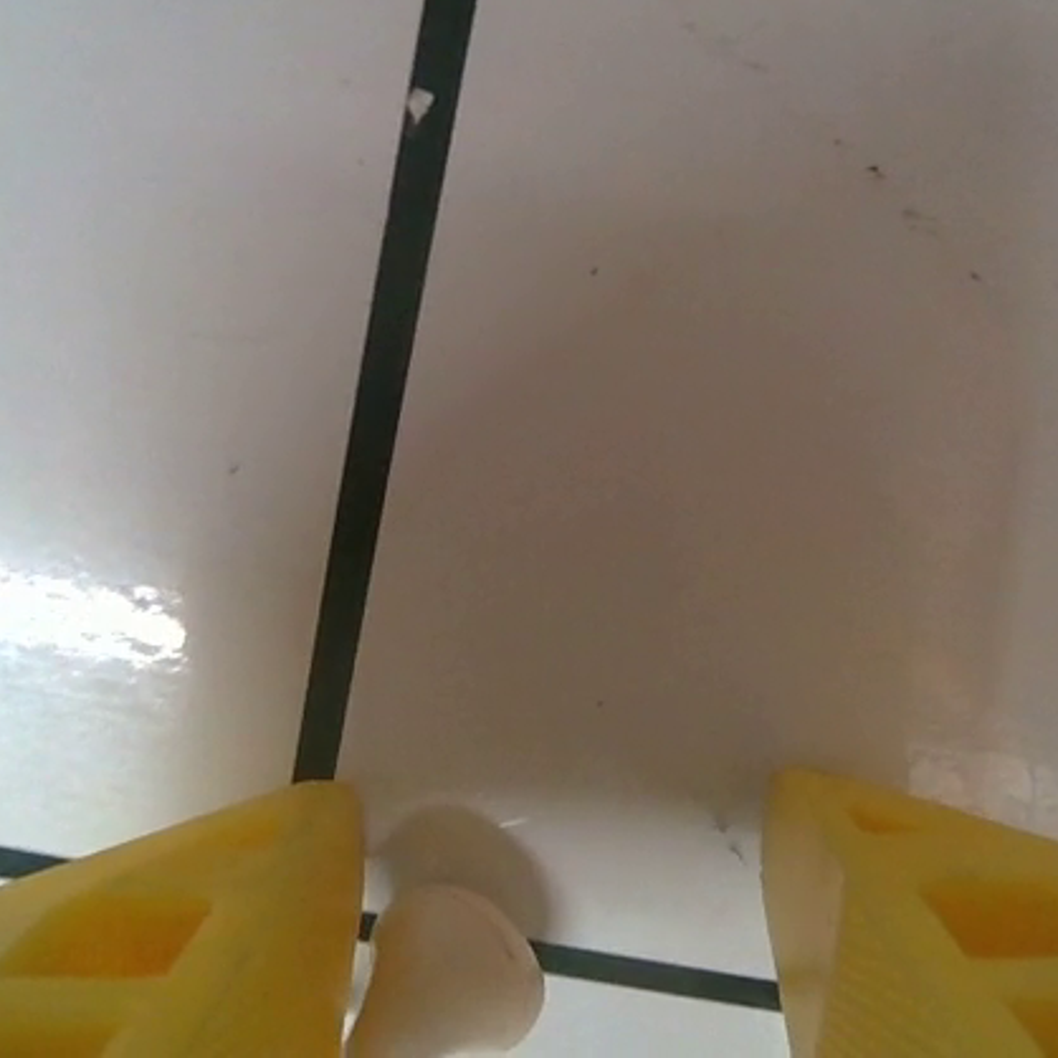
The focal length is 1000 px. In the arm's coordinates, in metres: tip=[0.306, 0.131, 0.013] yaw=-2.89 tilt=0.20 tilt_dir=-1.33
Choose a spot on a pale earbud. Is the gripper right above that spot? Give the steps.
Pale earbud: at (454, 988)
Spot straight below the gripper: (557, 811)
Offset right in the picture ≈ -0.010 m
Offset up in the picture ≈ -0.013 m
Picture right, in the arm's axes = (cos(yaw), sin(yaw)) = (cos(-2.89), sin(-2.89)) = (-0.969, -0.249)
Picture up, in the arm's axes = (-sin(yaw), cos(yaw)) = (0.249, -0.969)
Move = offset right × picture right + offset up × picture up = -0.010 × (-0.969, -0.249) + (-0.013) × (0.249, -0.969) = (0.006, 0.015) m
Target = tip + move = (0.306, 0.131) + (0.006, 0.015) = (0.312, 0.146) m
Distance to move = √(0.006² + 0.015²) = 0.016 m
Lined up (within 0.02 m)? 0.016 < 0.02, so yes
